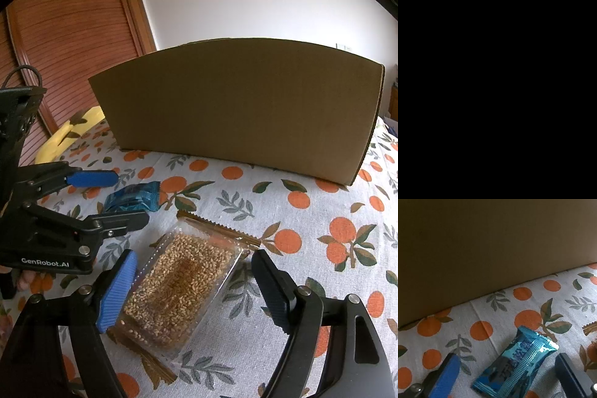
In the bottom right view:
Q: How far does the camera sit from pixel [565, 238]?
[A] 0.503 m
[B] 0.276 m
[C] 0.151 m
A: C
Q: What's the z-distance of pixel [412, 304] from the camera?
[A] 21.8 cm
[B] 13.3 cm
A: B
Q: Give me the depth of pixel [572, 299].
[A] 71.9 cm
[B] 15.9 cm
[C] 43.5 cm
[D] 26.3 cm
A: B
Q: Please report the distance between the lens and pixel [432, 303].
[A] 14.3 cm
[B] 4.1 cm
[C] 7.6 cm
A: A
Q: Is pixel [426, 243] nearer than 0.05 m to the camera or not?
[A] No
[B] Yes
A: A
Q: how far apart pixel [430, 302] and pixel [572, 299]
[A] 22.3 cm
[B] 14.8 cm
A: B
